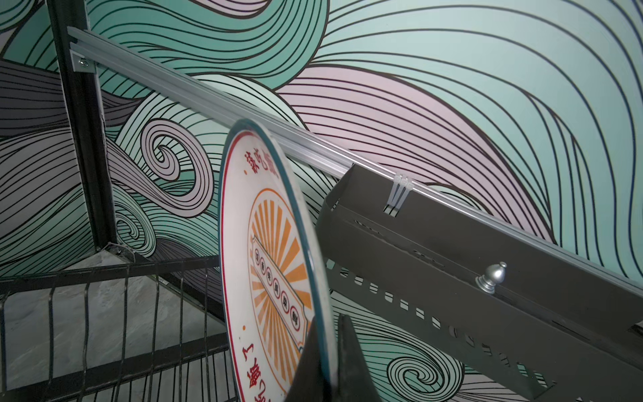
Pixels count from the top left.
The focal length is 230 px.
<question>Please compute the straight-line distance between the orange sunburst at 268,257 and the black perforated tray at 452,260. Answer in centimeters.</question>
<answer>21.6 centimeters</answer>
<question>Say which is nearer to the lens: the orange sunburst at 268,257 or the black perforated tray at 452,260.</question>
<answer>The orange sunburst</answer>
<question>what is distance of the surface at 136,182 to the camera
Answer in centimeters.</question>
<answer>45.9 centimeters</answer>
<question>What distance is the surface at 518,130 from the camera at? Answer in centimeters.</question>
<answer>23.3 centimeters</answer>
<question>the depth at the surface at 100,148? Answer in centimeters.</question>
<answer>44.0 centimeters</answer>
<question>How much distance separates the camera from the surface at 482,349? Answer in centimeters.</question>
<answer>15.7 centimeters</answer>
